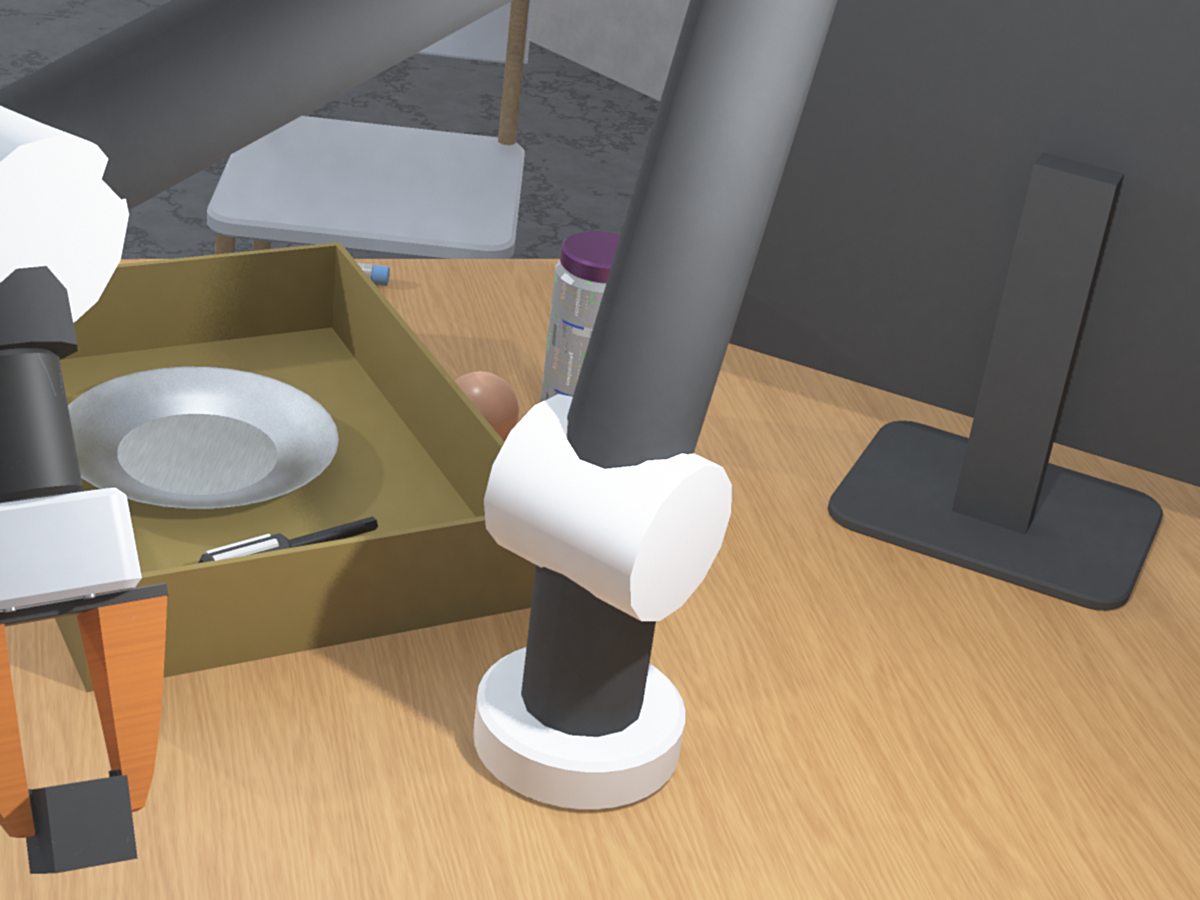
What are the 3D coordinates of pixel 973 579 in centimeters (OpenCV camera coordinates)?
(25.9, 9.0, 140.8)

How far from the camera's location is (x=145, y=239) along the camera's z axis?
3816 millimetres

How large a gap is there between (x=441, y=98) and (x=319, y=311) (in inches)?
121.67

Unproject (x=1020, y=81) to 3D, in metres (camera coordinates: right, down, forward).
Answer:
(0.277, -0.243, 1.337)

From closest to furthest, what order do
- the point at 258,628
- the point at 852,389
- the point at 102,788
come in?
the point at 102,788 → the point at 258,628 → the point at 852,389

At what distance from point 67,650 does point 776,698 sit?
0.43 metres

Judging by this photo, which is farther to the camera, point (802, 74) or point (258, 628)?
point (258, 628)

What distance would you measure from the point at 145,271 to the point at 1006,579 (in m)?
0.67

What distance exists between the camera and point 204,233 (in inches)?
152.24

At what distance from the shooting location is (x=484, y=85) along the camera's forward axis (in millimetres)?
4714

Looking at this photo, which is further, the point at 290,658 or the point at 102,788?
the point at 290,658

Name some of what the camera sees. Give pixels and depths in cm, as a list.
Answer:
- monitor (1000, 273): 140.0 cm
- plate (200, 437): 144.1 cm

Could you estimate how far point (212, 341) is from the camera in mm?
1572

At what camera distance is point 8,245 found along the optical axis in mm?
836

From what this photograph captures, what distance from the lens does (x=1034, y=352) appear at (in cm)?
138.6

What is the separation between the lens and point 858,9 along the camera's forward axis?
136.2cm

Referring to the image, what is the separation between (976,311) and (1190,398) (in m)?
0.16

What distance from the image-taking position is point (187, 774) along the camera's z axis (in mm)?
1141
